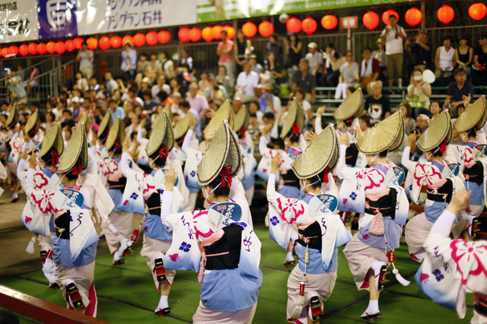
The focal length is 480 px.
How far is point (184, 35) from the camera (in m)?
11.734
